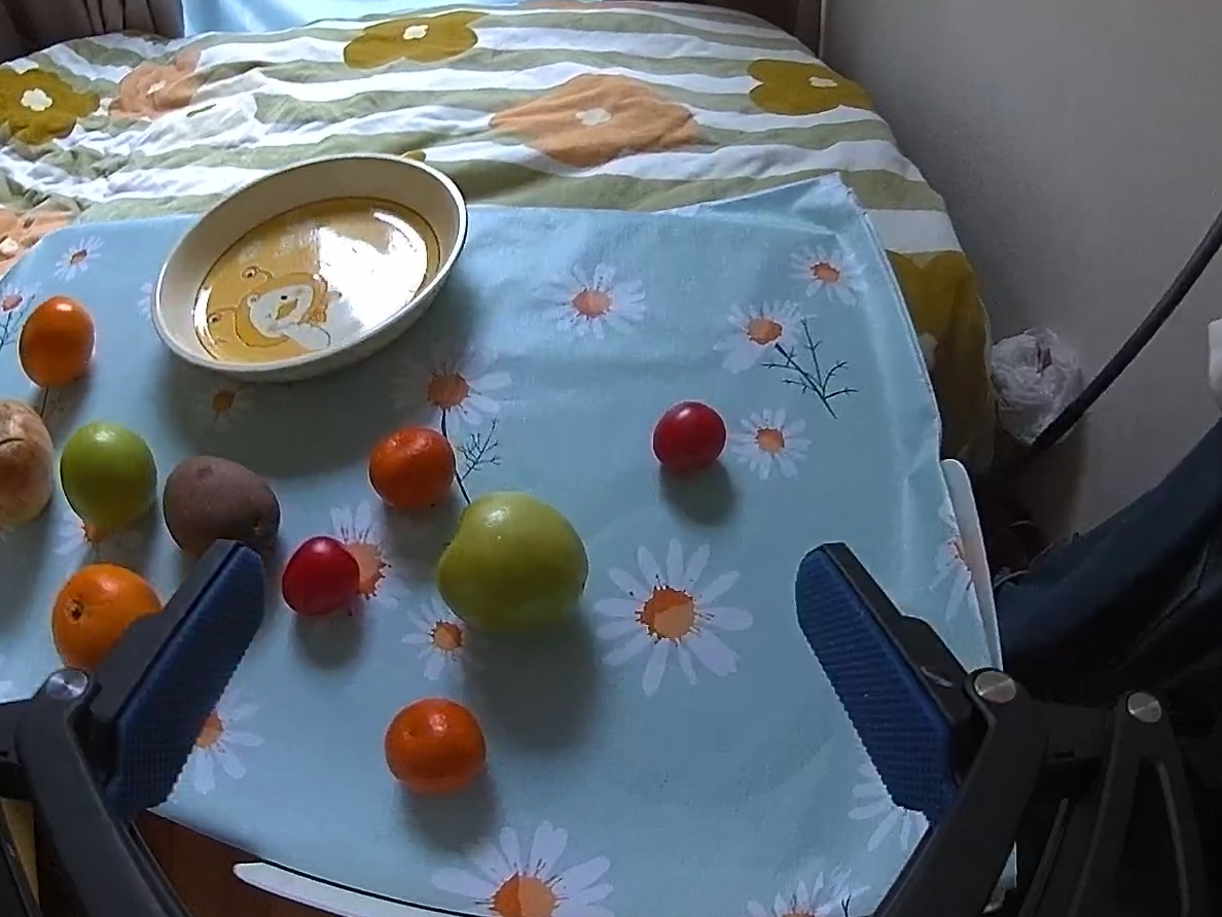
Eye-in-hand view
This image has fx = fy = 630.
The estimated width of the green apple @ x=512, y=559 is 5.2 centimetres.
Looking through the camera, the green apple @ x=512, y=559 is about 21.1 centimetres away.
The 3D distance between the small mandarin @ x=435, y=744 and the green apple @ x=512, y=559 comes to 7.0 centimetres.
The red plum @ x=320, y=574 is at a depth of 23.1 centimetres.
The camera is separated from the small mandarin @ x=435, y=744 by 18.1 centimetres.
